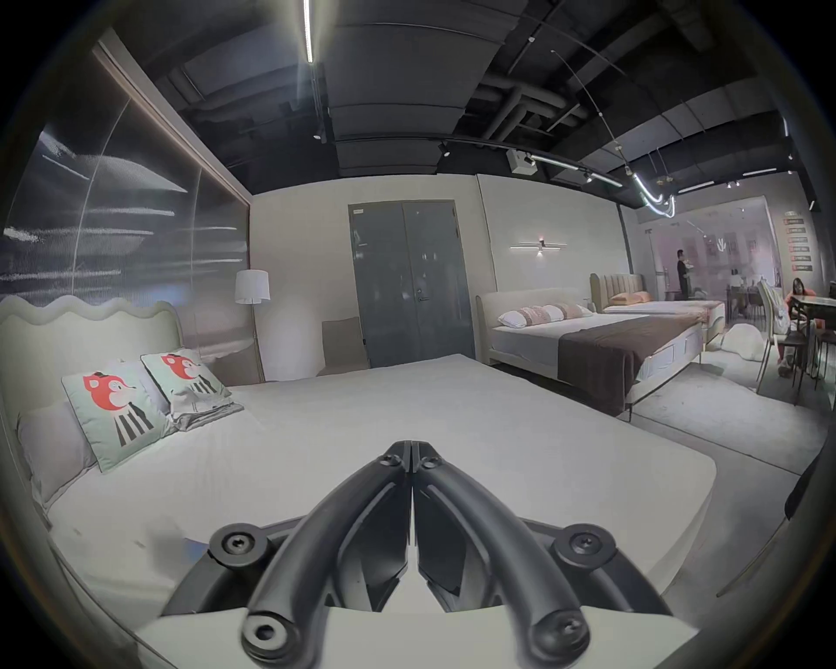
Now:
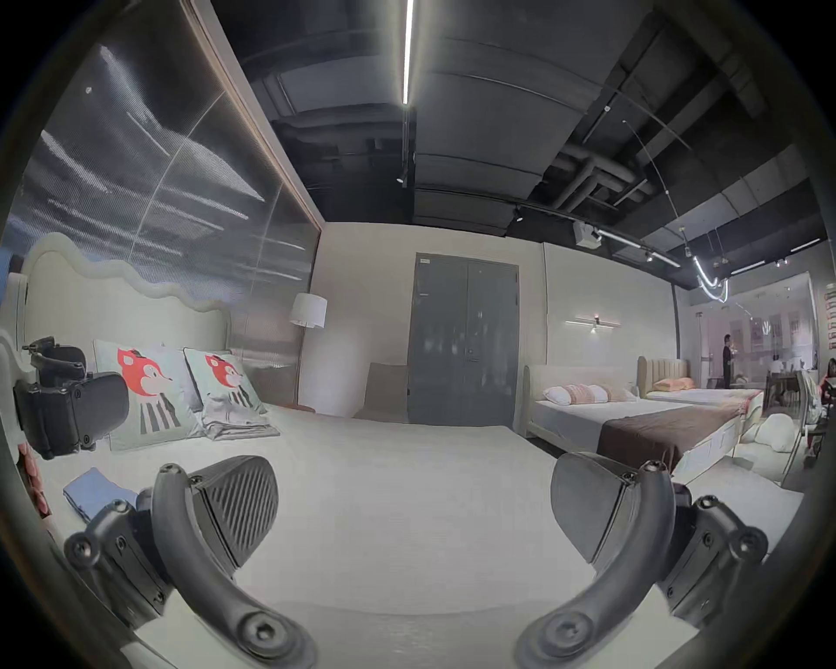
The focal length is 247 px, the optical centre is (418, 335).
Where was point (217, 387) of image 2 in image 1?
[178, 382]
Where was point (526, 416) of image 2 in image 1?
[486, 344]
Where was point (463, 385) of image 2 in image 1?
[419, 325]
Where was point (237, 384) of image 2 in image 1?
[197, 375]
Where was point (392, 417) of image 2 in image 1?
[353, 369]
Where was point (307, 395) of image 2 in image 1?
[269, 369]
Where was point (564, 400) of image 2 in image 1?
[520, 322]
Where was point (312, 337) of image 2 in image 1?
[262, 313]
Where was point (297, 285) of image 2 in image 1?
[236, 266]
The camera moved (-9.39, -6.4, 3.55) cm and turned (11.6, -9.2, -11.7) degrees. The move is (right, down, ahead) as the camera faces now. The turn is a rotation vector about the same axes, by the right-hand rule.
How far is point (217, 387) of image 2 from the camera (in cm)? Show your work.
Match in image 1: (178, 382)
Lens distortion: too large to triangulate
Estimated depth ≈ 88.6 cm
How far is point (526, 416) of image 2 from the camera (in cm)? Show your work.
Match in image 1: (486, 344)
Lens distortion: too large to triangulate
Estimated depth ≈ 285.1 cm
